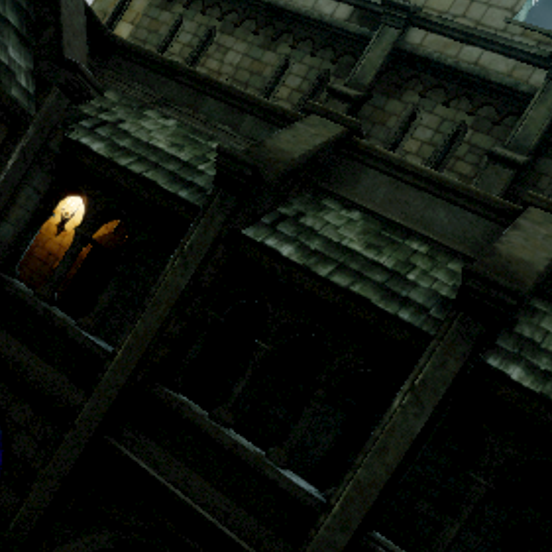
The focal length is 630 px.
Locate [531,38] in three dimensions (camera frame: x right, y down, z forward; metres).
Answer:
(4.75, -4.37, 13.20)

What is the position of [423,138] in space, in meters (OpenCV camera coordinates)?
(2.86, -2.63, 13.41)

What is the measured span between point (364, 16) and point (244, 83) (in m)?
2.86

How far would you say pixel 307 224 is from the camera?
29.9 ft

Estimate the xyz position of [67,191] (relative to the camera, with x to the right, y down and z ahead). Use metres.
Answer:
(-3.38, -1.30, 10.10)

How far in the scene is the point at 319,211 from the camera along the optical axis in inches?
371

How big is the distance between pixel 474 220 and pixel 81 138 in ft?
19.6

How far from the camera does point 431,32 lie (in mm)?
13834

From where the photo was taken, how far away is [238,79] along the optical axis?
15.1 metres

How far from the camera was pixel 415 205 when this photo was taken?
31.5 ft

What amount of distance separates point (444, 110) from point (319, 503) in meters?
8.99

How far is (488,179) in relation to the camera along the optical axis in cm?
1218

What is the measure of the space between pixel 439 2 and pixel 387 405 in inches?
375

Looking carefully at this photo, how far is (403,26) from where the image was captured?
547 inches

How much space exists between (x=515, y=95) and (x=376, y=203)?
499cm

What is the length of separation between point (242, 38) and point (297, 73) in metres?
1.78

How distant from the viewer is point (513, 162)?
1200 centimetres

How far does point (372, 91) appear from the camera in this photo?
1406cm
